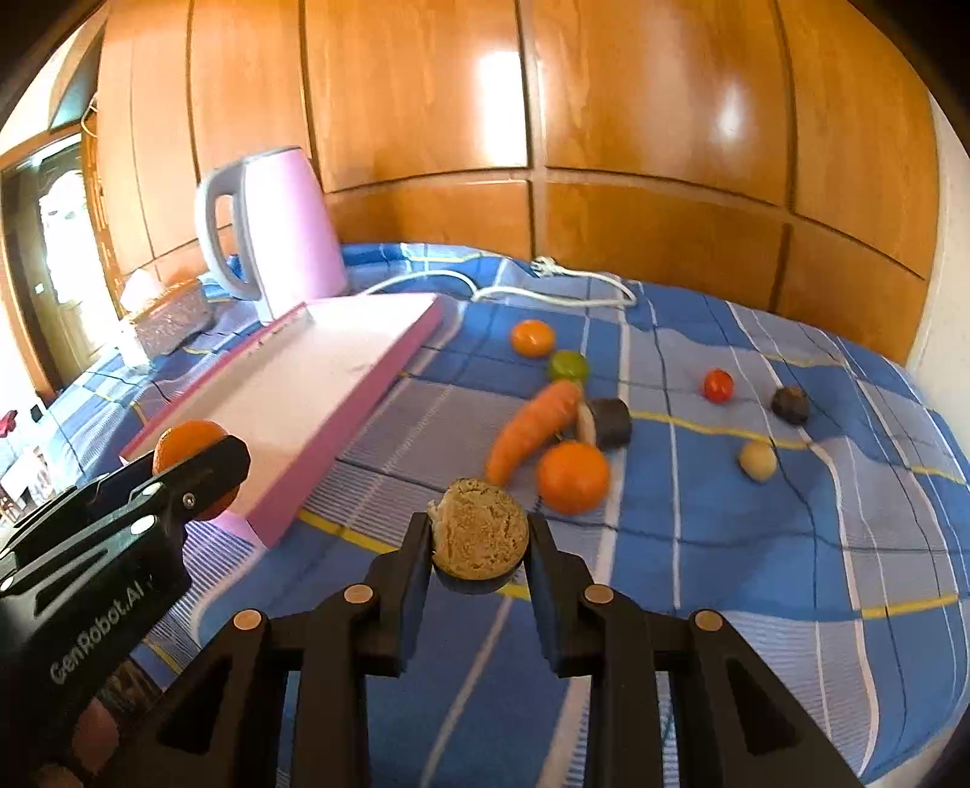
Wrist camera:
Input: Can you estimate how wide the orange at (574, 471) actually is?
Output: 0.038 m.
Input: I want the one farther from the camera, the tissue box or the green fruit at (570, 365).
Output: The tissue box.
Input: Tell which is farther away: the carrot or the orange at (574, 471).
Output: The carrot.
